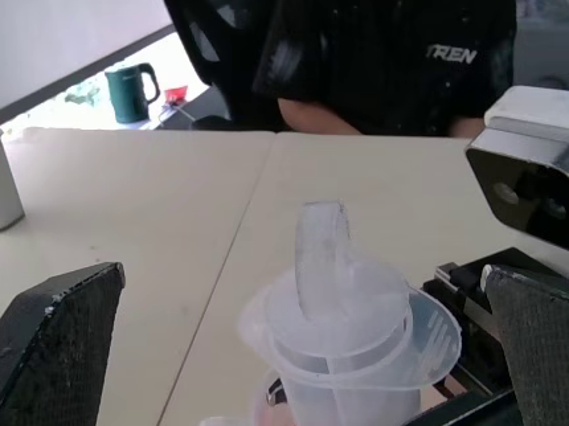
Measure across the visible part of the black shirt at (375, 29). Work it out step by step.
Real size: about 43.9 cm
Edges: (271, 29), (515, 29)
Size in pixels = 515 - 271 = 244 px
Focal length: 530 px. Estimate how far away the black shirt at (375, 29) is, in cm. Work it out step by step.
Distance from the camera = focal length * real size / size in pixels = 530 * 43.9 / 244 = 95.4 cm
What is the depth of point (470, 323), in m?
0.177
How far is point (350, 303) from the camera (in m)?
0.144
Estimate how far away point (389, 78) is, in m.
0.938
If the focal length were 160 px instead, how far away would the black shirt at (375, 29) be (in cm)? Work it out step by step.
Distance from the camera = focal length * real size / size in pixels = 160 * 43.9 / 244 = 28.8 cm
